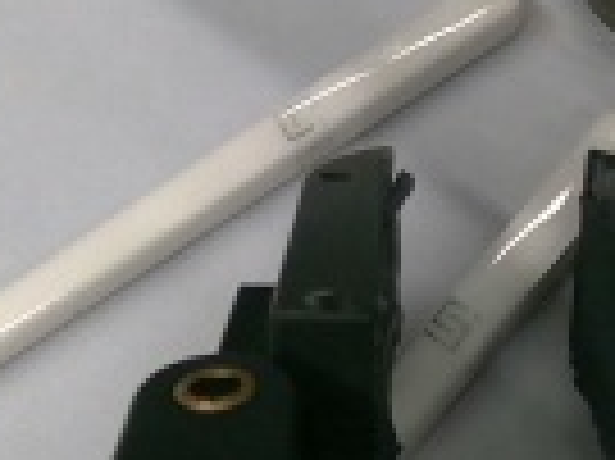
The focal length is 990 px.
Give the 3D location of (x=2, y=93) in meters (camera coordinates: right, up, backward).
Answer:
(-0.038, 0.017, -0.127)

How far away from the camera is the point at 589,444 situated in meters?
0.10

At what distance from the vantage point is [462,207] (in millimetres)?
114

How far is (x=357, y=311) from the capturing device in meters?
0.07

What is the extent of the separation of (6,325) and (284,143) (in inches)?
1.48

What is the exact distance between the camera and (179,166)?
12.0 centimetres

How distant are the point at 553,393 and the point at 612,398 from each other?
24 mm

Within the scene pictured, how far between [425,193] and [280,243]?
18mm

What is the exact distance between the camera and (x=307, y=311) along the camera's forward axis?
72mm

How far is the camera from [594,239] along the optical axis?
8.8 centimetres

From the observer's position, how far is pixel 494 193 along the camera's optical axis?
0.11 meters

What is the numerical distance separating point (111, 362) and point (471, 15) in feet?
0.19

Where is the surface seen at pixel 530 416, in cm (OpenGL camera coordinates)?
(2.4, -2.0, -10.6)

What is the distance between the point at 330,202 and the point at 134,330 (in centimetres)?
3.8

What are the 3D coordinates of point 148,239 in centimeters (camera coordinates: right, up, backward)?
(-1.8, -0.1, -11.6)

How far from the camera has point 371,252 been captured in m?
0.08

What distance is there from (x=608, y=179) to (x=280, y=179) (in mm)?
43

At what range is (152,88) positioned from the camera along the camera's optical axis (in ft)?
0.41
